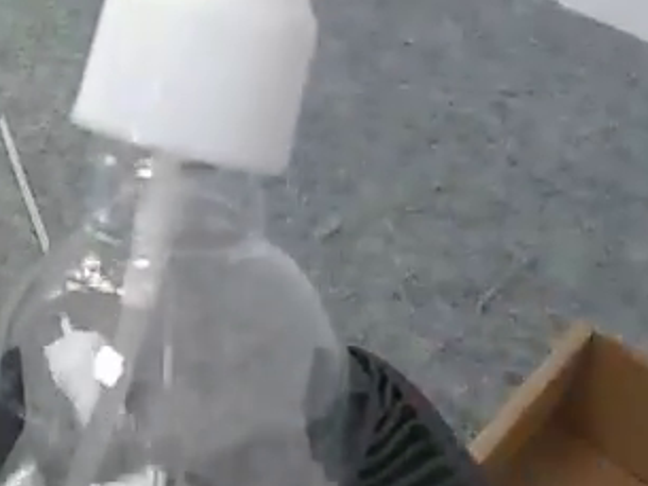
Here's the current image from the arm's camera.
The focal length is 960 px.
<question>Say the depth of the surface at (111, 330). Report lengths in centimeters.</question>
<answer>11.1</answer>
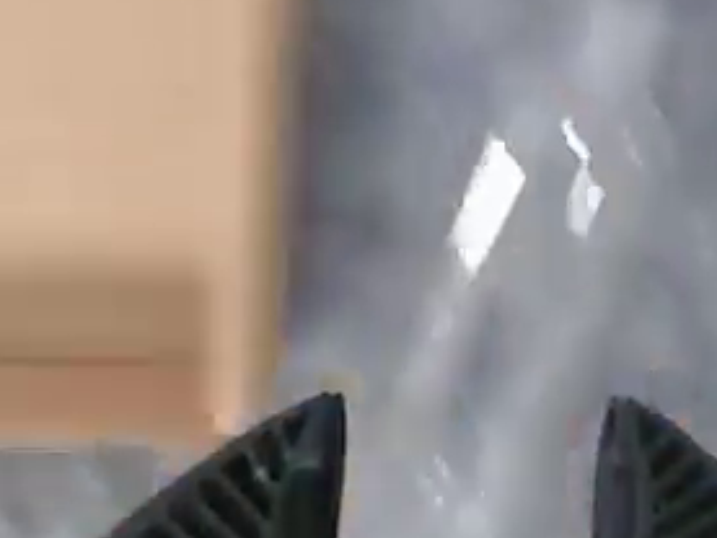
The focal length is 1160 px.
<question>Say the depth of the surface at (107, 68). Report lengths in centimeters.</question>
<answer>23.5</answer>
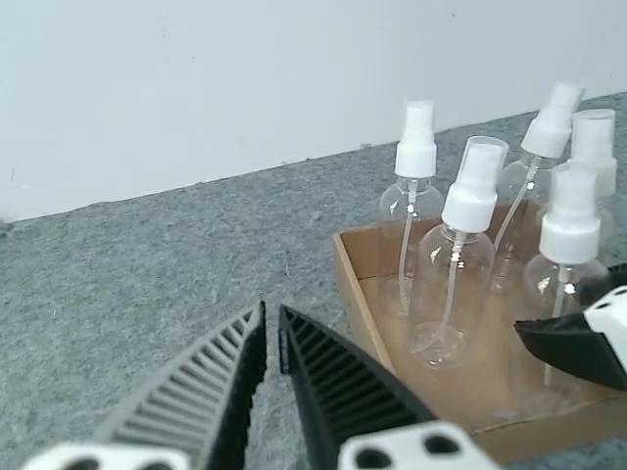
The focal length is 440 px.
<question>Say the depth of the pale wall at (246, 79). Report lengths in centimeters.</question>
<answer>51.1</answer>
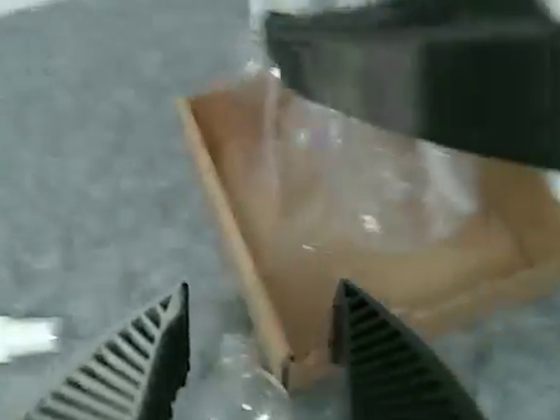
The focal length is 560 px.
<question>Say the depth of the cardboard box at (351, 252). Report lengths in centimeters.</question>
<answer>33.3</answer>
